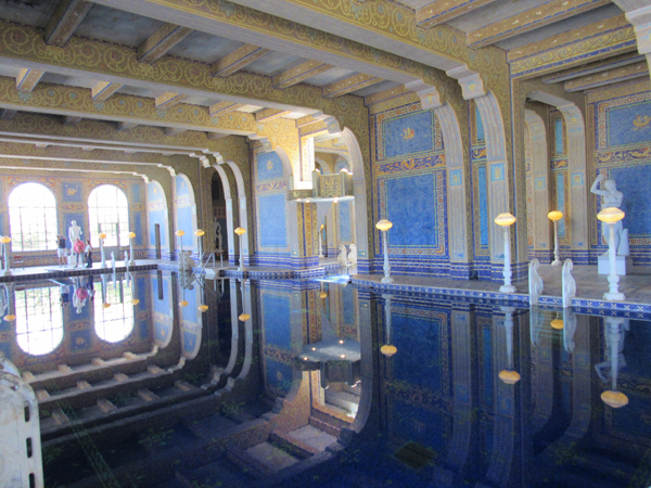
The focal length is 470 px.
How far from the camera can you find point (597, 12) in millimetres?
7016

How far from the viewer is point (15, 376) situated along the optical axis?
7.50ft

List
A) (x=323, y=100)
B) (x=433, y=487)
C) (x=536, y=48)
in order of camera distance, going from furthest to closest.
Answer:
1. (x=323, y=100)
2. (x=536, y=48)
3. (x=433, y=487)

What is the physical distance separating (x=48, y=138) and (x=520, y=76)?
11.1m

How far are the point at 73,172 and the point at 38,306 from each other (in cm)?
1241

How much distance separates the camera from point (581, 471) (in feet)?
8.32

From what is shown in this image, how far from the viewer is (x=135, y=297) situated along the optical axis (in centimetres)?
1073

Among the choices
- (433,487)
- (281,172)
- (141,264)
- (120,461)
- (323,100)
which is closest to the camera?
(433,487)

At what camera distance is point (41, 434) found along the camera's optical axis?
344cm

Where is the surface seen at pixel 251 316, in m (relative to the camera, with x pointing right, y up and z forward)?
(-1.23, -1.19, 7.81)

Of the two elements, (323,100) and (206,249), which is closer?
(323,100)

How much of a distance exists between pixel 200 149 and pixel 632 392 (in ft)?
43.6

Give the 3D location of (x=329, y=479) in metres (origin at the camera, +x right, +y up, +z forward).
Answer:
(0.02, -1.30, 2.61)

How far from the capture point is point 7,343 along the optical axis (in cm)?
644

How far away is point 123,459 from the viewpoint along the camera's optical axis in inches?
119

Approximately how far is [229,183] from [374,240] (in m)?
6.51

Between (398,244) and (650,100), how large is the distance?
19.7 feet

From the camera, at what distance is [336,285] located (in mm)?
11320

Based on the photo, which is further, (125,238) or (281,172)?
(125,238)

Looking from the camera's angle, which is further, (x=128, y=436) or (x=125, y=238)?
(x=125, y=238)

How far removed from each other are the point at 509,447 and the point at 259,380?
2412mm

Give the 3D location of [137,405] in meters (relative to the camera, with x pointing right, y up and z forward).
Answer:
(-1.57, -1.35, 3.96)

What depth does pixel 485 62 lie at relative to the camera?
819 cm
